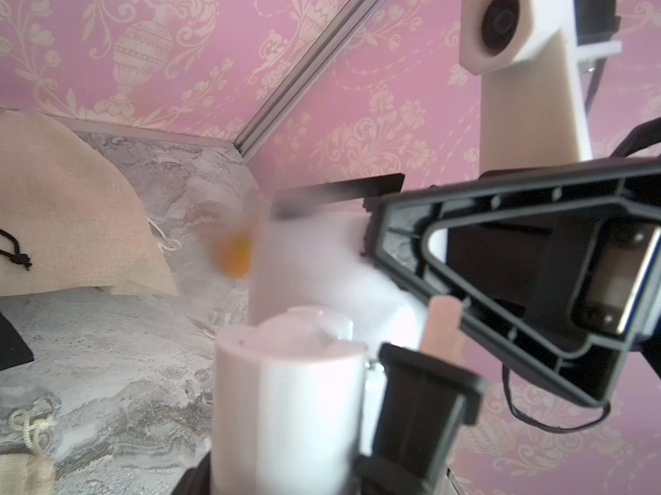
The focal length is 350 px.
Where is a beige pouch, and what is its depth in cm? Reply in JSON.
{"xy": [30, 181], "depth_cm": 32.6}
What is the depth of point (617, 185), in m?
0.090
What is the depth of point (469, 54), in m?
0.154
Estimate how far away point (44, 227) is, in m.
0.320
